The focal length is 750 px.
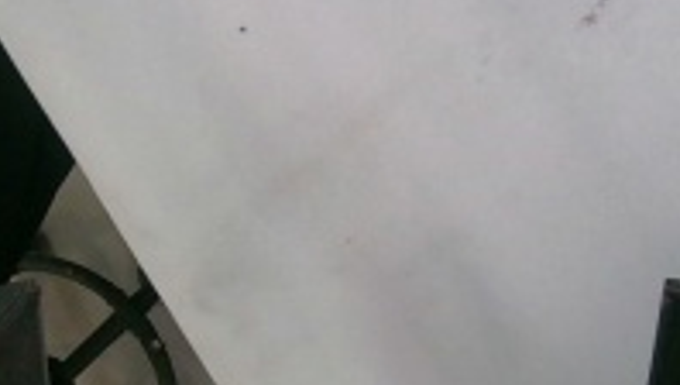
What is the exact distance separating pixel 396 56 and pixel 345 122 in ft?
0.062

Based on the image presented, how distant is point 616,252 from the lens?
0.576 ft

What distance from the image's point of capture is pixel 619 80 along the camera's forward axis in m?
0.175

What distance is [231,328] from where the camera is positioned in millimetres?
186

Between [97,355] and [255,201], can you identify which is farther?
[97,355]

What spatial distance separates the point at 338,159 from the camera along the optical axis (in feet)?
0.598

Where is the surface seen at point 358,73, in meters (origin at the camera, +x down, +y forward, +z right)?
(-0.028, 0.181, 0.004)

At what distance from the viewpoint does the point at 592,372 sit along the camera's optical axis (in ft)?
0.580

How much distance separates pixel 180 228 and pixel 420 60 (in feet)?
0.234

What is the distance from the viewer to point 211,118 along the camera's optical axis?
185mm

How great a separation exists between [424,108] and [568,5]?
0.038 metres

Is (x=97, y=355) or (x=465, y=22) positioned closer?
(x=465, y=22)

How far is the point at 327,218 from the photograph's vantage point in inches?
7.19

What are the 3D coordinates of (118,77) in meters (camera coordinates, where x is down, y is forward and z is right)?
(-0.029, 0.188, -0.056)

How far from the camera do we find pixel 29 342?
0.284 ft

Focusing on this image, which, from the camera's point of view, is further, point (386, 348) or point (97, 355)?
point (97, 355)

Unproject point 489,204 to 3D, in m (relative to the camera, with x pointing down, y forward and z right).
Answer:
(0.003, 0.178, 0.034)

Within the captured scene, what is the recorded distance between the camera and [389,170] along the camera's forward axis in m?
0.181

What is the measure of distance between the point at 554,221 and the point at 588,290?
0.018 metres

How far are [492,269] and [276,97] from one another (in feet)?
0.216
